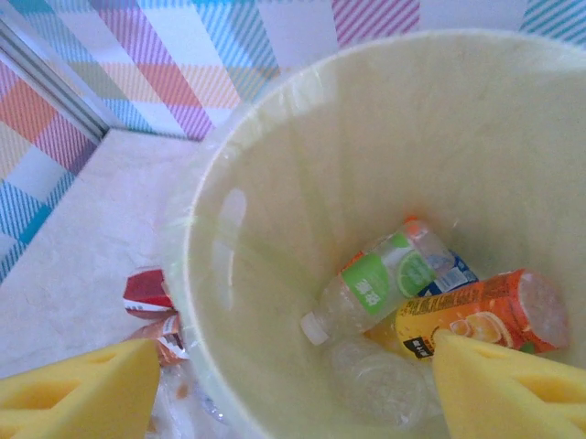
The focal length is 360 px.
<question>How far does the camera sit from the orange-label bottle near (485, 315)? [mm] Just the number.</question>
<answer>277</answer>
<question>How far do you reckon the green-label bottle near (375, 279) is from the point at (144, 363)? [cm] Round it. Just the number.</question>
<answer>28</answer>
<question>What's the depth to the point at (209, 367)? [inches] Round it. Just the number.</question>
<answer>7</answer>
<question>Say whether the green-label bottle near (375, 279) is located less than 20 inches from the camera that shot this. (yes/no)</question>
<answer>Yes.</answer>
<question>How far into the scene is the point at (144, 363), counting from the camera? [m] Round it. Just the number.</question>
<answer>0.09</answer>
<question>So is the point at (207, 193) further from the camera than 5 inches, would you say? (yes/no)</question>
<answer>Yes.</answer>
